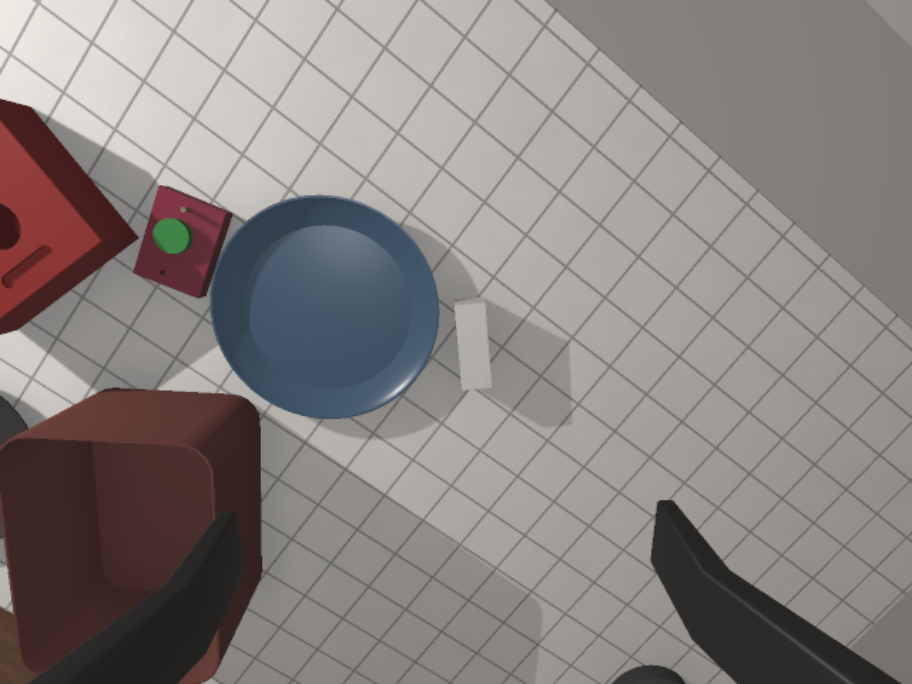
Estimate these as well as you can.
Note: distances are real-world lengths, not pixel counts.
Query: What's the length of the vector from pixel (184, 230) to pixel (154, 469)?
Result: around 22.3 centimeters
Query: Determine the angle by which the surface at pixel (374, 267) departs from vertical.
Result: around 90 degrees
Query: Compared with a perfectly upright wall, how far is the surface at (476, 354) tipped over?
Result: around 90 degrees
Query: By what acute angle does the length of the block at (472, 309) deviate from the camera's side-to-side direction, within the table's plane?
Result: around 85 degrees
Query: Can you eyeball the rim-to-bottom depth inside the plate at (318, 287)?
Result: around 1.3 centimeters
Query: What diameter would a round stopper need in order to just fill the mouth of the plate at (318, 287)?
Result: around 18.5 centimeters
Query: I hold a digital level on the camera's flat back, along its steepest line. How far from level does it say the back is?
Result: around 13 degrees
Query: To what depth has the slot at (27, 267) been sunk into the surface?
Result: around 0.3 centimeters
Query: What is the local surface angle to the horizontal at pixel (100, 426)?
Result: around 90 degrees
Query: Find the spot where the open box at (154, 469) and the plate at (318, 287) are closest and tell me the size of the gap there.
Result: around 1.7 centimeters
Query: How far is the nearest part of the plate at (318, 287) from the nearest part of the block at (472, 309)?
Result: around 1.3 centimeters
